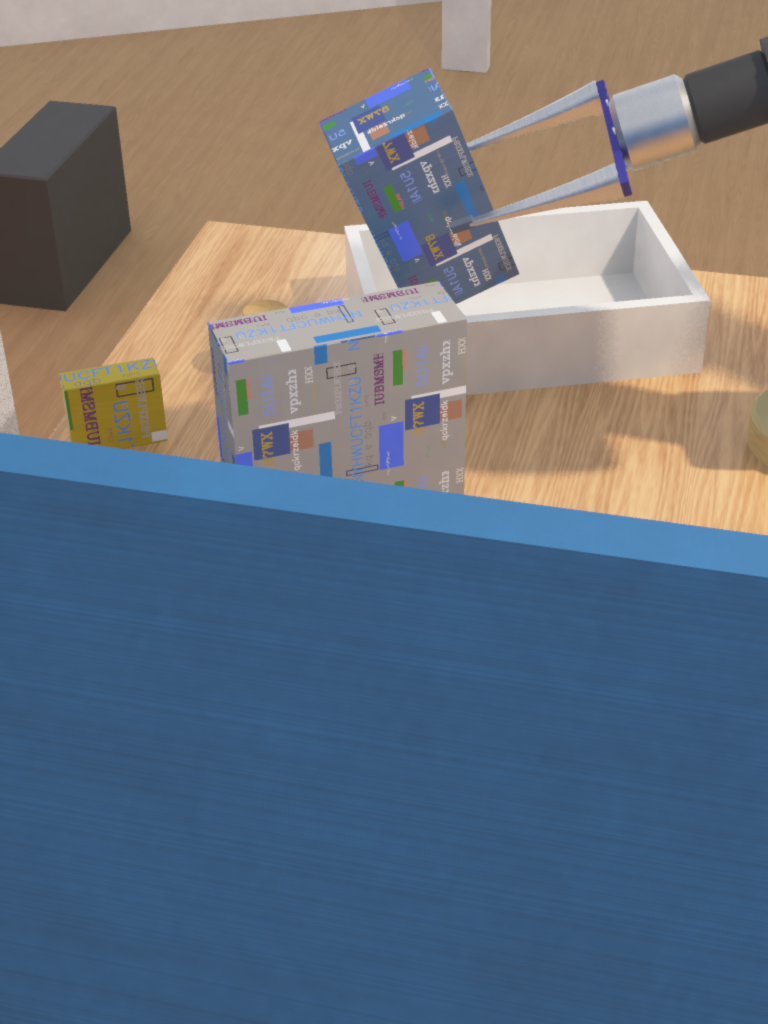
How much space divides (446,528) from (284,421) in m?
0.645

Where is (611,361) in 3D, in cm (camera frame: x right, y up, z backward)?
(20.4, 13.5, -143.1)

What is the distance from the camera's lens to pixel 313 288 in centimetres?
158.9

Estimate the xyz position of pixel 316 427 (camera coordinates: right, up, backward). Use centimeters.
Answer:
(-4.8, 6.0, -112.5)

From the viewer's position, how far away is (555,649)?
0.493m

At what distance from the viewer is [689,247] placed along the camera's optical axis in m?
3.356

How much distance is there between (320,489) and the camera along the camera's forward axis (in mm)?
495

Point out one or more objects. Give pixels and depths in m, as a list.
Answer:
- box (115, 404): 1.341 m

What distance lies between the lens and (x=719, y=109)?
1109 millimetres

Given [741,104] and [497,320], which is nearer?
[741,104]

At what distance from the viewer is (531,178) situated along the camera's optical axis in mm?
3633

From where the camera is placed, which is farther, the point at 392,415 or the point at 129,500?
the point at 392,415

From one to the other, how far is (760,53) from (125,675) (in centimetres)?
76.0

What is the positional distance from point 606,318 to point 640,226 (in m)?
0.195

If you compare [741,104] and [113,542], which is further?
[741,104]

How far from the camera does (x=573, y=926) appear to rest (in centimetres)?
56.9

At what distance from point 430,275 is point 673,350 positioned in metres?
0.330

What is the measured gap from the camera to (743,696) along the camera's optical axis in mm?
486
